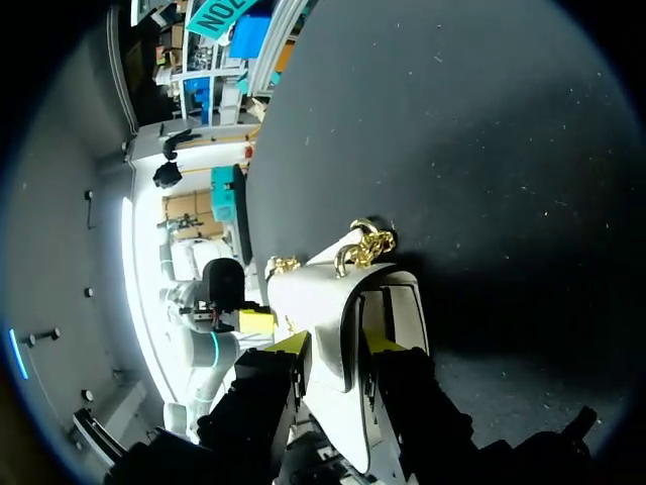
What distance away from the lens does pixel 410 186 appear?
10.6cm

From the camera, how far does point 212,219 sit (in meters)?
2.817

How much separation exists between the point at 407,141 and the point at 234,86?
3.188m

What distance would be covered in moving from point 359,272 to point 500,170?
84 mm

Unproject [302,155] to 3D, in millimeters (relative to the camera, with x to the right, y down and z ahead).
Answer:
(-37, -109, 225)

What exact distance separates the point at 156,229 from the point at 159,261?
0.242 meters

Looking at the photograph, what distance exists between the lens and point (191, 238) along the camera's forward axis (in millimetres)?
1821

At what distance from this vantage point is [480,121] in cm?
6.2

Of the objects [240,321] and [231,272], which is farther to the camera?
[231,272]

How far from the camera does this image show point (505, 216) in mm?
64

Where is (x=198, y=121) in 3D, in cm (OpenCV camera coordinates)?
(-221.1, -209.8, 247.2)

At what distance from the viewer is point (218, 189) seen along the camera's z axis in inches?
48.80

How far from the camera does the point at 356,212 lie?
15.3 cm

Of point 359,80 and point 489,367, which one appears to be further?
point 359,80

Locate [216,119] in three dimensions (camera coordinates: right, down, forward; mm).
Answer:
(-1922, -2137, 2605)

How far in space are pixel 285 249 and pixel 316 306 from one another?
0.231 metres

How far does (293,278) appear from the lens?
0.165 meters

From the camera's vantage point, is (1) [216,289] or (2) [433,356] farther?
(1) [216,289]

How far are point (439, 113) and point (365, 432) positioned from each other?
168 millimetres

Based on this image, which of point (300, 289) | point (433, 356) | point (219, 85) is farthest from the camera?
point (219, 85)

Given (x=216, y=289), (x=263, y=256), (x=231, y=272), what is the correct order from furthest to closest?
(x=263, y=256)
(x=231, y=272)
(x=216, y=289)

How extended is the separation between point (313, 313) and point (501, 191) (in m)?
0.116

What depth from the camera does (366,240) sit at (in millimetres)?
125
